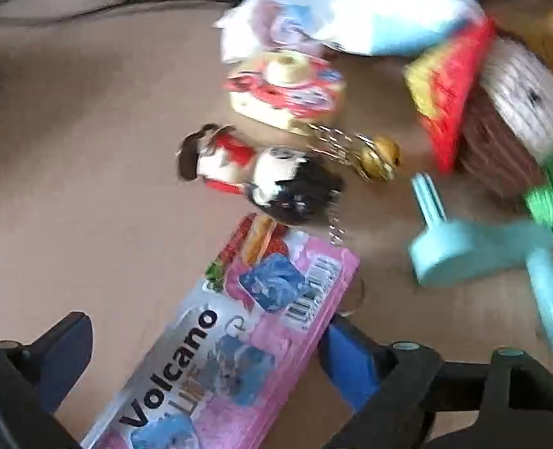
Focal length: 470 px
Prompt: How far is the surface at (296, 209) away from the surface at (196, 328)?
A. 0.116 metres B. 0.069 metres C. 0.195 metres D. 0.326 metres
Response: B.

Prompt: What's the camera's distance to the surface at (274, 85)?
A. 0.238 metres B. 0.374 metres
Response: A.

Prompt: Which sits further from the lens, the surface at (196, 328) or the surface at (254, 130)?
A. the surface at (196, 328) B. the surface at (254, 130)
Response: B.

